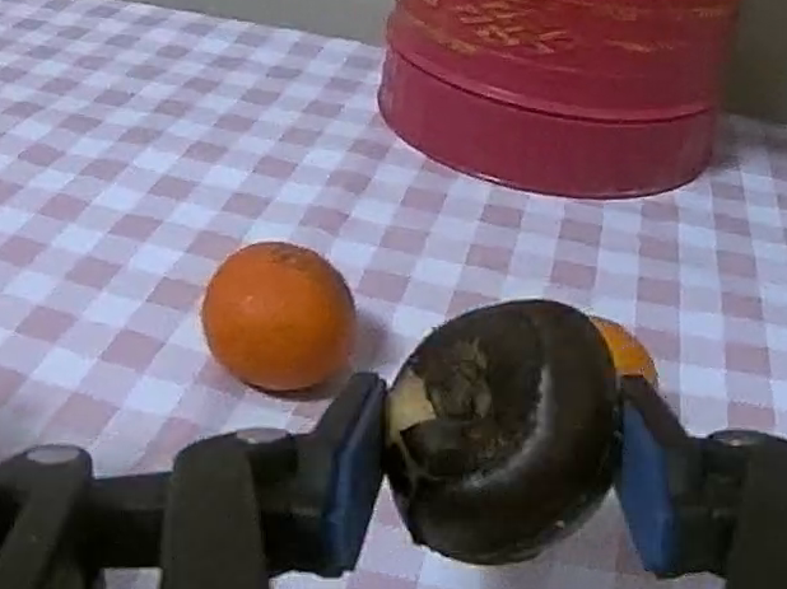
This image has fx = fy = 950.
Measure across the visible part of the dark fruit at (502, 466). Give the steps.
Real span ≈ 3.8 cm
Edge pixels: (502, 304), (502, 561)
Apparent span = 561 - 304 = 257 px
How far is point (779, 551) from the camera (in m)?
0.073
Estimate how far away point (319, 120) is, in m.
0.401
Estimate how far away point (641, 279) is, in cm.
33.0
